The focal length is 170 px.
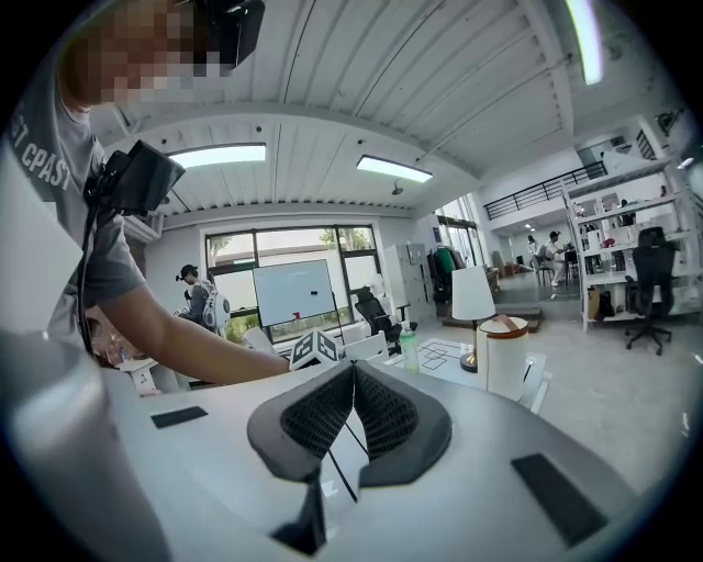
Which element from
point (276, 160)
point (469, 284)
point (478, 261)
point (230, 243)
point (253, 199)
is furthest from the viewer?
point (478, 261)

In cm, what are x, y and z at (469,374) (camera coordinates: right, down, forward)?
(43.4, 34.5, 48.5)

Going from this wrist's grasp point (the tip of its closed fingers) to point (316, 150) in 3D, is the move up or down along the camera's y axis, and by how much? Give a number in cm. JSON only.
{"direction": "up", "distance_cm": 166.6}

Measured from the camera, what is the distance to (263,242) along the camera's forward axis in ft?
9.658

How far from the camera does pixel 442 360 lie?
64.6 cm

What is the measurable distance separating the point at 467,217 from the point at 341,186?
5.684 m

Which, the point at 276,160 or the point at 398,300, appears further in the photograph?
the point at 398,300

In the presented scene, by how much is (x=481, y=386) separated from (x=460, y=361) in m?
0.219

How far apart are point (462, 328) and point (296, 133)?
3.896 metres

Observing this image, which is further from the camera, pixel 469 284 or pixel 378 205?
pixel 378 205

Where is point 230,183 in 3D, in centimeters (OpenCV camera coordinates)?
(-171.8, -138.4, 187.0)

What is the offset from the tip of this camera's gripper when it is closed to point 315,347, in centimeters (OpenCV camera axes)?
(-5.0, 5.6, 15.1)

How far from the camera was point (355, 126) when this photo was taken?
1.290 m

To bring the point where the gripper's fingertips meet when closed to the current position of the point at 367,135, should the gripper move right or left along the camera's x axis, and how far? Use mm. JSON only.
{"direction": "right", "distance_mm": 185}

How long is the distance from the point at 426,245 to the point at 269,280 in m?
3.964

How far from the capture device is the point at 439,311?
11.934 ft

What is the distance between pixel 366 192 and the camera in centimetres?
296.7

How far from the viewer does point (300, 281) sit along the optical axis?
8.401ft

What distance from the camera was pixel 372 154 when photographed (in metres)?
1.937

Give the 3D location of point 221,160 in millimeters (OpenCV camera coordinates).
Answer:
(-1205, -1120, 1115)

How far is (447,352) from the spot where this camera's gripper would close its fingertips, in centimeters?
81.2

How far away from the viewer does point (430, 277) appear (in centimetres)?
354.8

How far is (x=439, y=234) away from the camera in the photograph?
4.611m

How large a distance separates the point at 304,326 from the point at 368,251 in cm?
217.2

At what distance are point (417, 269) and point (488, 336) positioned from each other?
329.0cm

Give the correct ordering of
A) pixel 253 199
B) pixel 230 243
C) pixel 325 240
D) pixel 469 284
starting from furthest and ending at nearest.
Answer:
1. pixel 325 240
2. pixel 230 243
3. pixel 253 199
4. pixel 469 284
